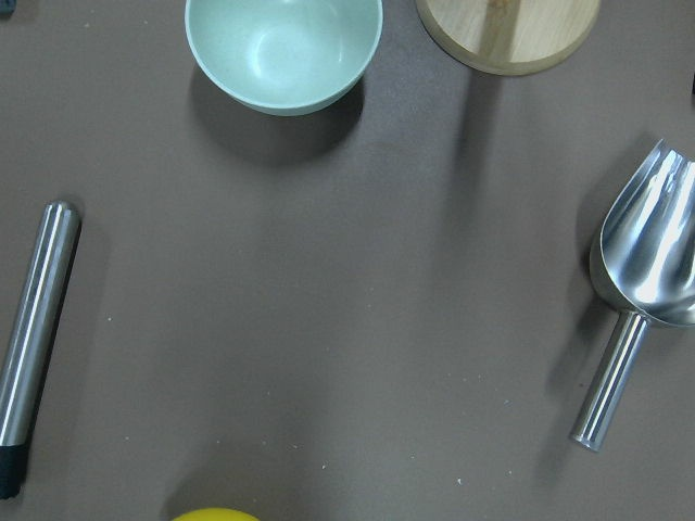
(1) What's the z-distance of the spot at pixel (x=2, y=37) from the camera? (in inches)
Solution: 15.6in, roughly.
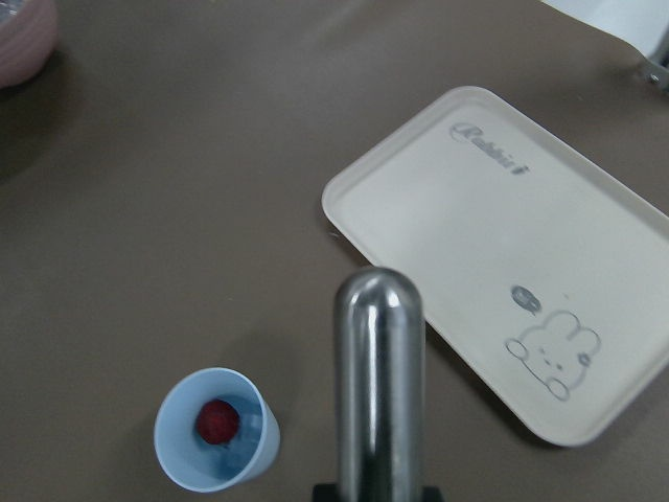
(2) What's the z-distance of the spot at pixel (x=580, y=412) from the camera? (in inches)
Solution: 14.5in, roughly.
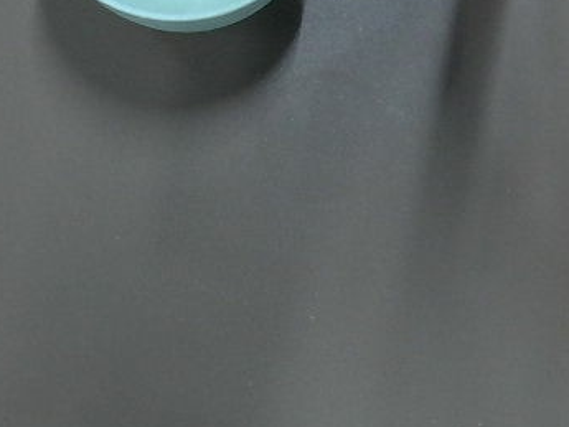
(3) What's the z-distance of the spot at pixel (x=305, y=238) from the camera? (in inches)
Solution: 14.9in, roughly.
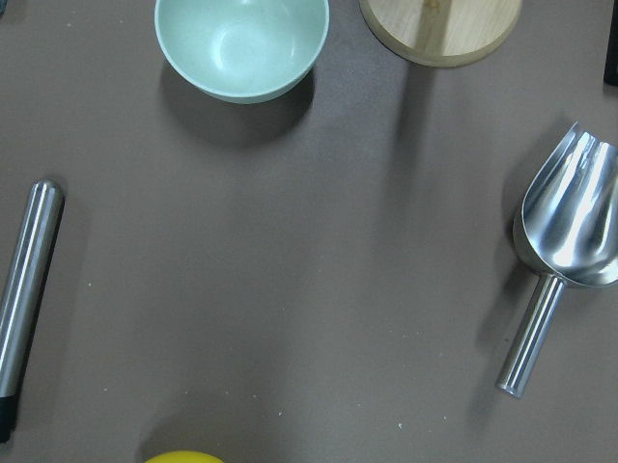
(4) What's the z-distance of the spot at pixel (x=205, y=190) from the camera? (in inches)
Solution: 15.0in, roughly.
